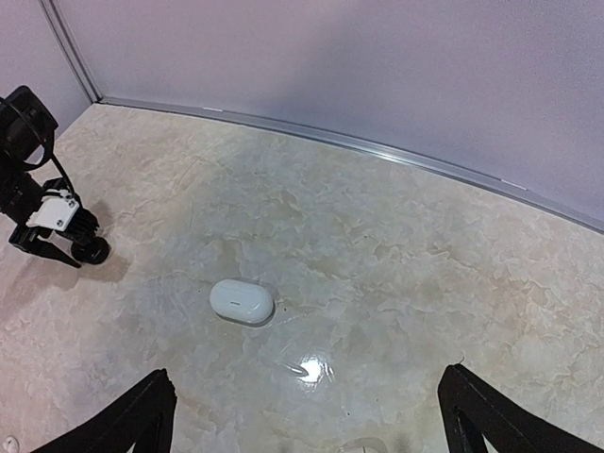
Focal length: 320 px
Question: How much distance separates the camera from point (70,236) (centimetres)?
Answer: about 28 cm

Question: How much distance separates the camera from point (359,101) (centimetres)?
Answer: about 42 cm

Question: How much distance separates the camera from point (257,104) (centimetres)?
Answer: about 50 cm

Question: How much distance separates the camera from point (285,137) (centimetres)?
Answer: about 47 cm

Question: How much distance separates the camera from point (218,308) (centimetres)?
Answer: about 31 cm

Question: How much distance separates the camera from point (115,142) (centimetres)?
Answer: about 52 cm

